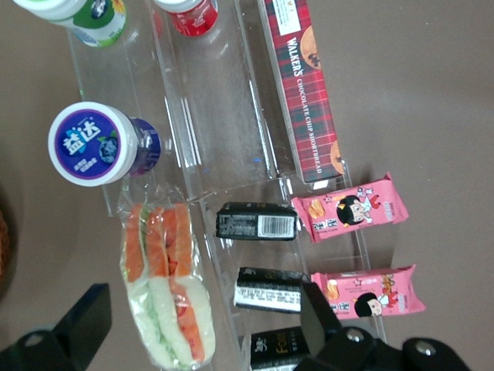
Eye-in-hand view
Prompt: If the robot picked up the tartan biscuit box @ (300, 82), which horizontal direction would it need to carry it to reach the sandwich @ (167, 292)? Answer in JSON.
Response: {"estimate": "left"}

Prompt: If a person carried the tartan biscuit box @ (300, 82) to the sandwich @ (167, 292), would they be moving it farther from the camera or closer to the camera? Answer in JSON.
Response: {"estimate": "closer"}

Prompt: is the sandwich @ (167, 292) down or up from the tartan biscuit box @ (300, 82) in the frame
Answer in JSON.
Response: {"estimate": "down"}

